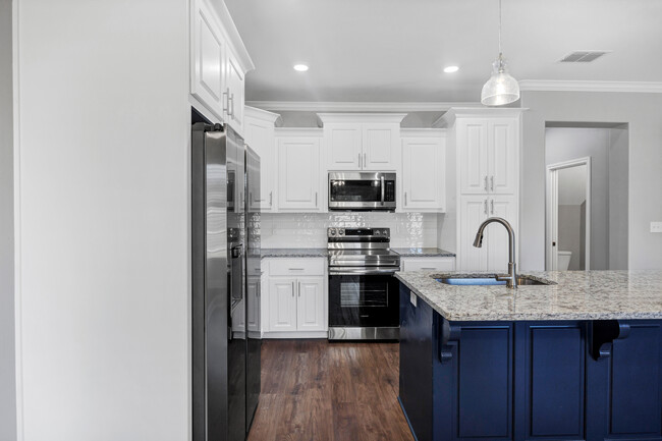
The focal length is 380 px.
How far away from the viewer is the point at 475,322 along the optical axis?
5.89ft

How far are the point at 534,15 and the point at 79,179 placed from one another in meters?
2.88

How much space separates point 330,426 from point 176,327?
4.17 feet

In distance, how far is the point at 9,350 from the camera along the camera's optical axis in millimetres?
1566

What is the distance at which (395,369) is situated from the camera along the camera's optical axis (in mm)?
3168

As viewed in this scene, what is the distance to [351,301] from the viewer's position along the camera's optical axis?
3.84m

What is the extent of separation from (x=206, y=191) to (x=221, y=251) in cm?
27

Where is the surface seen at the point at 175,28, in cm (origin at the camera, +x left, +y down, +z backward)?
(64, -80, -158)

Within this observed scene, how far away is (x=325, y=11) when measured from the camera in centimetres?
253

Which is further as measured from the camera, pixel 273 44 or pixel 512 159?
pixel 512 159

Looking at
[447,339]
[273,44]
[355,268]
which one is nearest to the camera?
[447,339]

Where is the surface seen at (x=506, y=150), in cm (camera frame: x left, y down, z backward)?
(-179, -72, -388)

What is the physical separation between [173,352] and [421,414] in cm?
130

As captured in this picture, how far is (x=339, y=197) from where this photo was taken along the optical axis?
4.07m

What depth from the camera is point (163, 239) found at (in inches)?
61.9

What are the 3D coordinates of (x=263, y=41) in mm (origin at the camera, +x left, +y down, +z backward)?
(525, -1388, -2941)

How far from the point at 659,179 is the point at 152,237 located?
15.9 ft

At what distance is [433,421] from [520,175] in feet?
9.84

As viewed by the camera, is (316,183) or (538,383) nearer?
(538,383)

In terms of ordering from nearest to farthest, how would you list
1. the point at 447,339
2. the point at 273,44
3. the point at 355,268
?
the point at 447,339 → the point at 273,44 → the point at 355,268

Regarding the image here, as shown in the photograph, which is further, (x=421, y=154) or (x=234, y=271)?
(x=421, y=154)

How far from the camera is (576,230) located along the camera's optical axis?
5430 millimetres

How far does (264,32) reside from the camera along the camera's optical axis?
2.80 m
